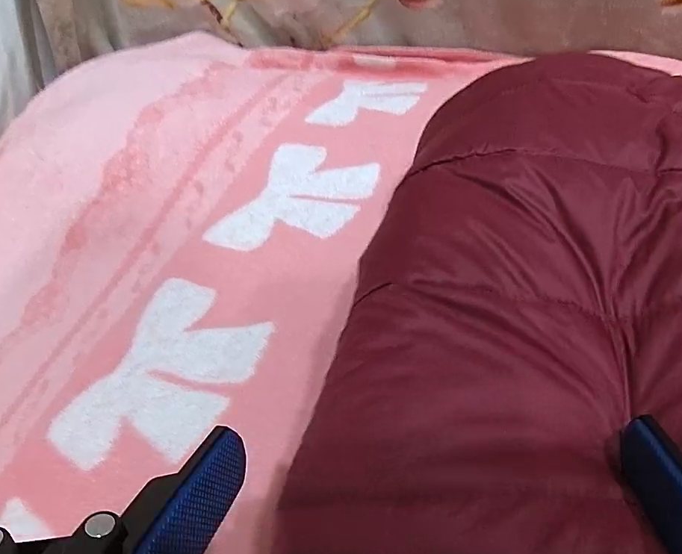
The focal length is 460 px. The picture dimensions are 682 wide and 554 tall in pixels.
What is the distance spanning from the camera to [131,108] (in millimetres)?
370

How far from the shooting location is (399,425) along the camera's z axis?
9.1cm

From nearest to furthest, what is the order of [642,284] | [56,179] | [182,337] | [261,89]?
[642,284] < [182,337] < [56,179] < [261,89]

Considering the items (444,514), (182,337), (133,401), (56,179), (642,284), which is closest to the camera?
(444,514)

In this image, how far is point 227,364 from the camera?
0.672ft

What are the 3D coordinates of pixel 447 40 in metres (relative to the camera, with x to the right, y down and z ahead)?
(0.100, -0.244, 0.417)

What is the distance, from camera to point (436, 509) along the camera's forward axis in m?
0.076

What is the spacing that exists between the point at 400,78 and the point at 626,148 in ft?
1.033

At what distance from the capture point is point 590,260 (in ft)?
0.363

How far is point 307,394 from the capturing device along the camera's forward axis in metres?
0.185

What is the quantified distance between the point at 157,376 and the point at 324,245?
11.8 cm

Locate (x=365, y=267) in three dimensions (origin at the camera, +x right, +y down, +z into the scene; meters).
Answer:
(0.007, -0.003, 0.139)

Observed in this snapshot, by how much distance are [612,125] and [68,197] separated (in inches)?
14.96

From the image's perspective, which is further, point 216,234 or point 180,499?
point 216,234

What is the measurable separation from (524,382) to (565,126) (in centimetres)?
11.1

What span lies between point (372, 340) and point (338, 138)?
0.266 m

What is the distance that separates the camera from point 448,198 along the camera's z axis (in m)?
0.140

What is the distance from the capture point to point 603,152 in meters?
0.137

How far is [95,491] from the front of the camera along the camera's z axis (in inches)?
6.28

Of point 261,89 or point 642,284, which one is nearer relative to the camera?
point 642,284

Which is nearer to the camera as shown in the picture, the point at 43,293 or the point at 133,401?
the point at 133,401

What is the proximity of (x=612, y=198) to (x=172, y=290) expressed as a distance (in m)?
0.227

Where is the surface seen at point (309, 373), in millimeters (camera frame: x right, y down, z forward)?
(-14, 41, 193)
